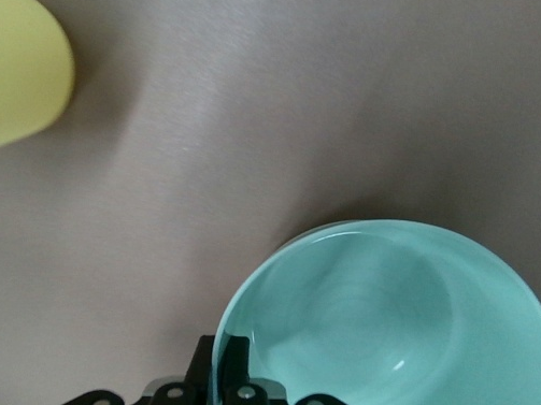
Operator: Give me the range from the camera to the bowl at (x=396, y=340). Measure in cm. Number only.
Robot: 18.1
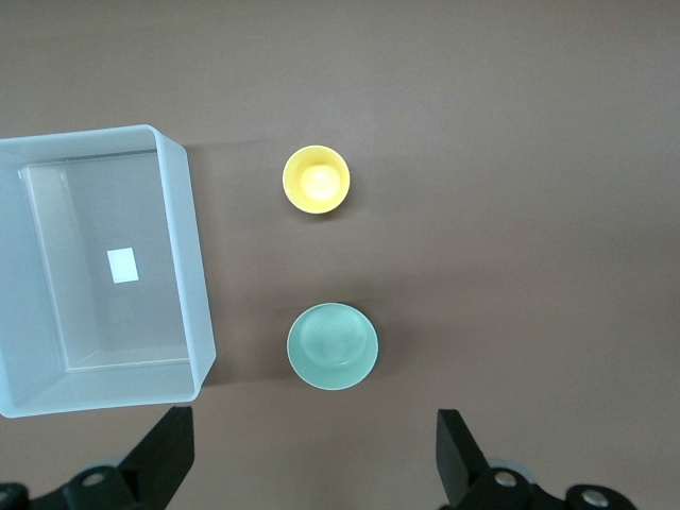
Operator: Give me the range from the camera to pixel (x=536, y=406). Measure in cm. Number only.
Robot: 59.5
